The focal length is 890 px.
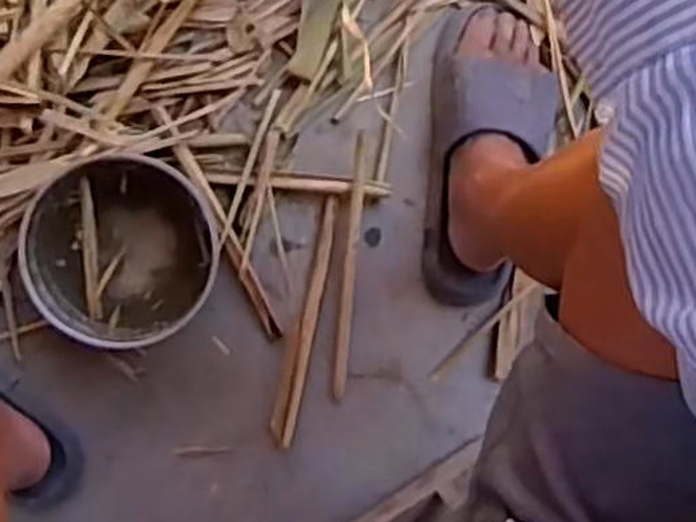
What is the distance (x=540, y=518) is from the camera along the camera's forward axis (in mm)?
485

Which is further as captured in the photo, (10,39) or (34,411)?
(34,411)

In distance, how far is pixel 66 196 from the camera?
0.790m

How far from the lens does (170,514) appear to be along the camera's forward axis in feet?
2.806

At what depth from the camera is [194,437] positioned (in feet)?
2.746

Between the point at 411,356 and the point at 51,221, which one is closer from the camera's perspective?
the point at 51,221

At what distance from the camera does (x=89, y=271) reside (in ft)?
2.577

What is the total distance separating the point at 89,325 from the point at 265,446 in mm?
203

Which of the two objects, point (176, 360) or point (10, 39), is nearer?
point (10, 39)

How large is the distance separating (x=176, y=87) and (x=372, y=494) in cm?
43.0

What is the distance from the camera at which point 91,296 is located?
78.7cm

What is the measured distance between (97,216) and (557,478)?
48.4 centimetres

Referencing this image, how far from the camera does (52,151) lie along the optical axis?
78.3 centimetres

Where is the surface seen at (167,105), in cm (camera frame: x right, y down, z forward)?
(-16.3, -14.1, 80.3)

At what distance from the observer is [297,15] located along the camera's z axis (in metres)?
0.805

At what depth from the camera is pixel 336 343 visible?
0.841 meters

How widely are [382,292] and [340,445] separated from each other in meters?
0.153

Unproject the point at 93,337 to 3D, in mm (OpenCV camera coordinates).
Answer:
(-219, 66, 761)

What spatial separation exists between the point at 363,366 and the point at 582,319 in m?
0.405

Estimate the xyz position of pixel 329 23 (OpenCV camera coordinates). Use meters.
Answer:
(-0.016, -0.212, 0.793)

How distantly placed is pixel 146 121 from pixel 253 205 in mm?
125
